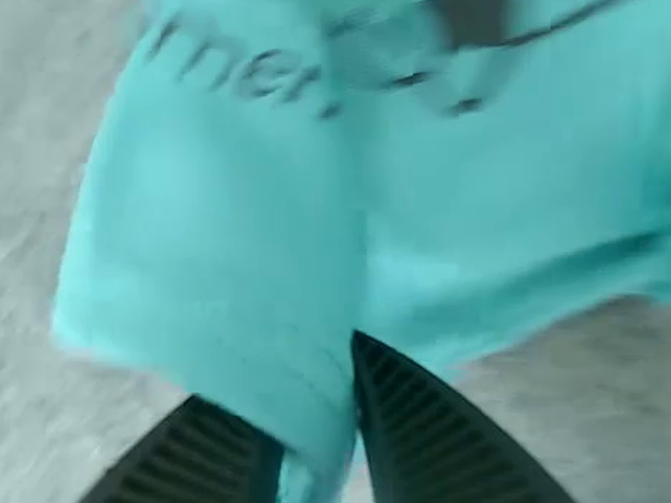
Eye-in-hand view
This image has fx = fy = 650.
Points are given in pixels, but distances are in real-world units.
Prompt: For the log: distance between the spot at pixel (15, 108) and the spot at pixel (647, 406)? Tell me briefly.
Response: About 216 mm apart.

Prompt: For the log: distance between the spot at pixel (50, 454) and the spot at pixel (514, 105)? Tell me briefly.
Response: About 193 mm apart.

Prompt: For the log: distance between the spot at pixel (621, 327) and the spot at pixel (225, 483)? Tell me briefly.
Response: About 152 mm apart.

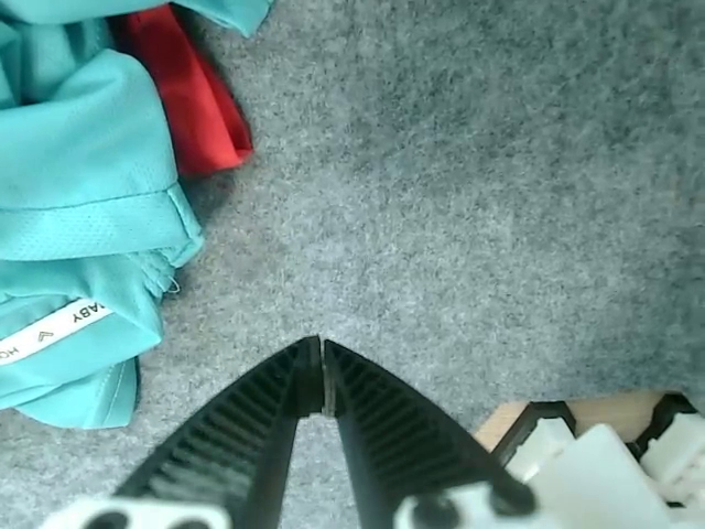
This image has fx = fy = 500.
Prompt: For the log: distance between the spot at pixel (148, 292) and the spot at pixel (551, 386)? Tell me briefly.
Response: About 158 mm apart.

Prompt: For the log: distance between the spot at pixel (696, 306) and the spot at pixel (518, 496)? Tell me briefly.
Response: About 158 mm apart.

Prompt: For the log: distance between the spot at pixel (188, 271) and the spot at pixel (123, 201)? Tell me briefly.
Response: About 57 mm apart.

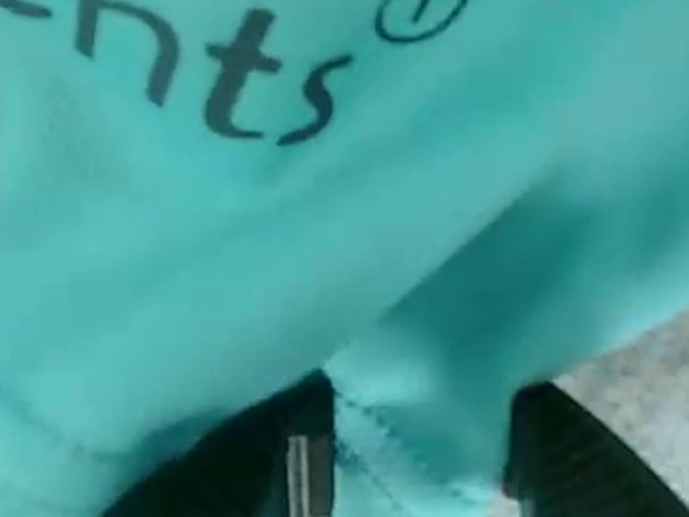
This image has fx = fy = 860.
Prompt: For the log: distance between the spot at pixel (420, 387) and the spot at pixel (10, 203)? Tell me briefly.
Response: About 55 mm apart.

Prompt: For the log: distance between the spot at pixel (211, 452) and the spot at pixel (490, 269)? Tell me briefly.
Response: About 42 mm apart.

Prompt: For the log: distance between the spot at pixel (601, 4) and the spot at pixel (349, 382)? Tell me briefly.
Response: About 57 mm apart.

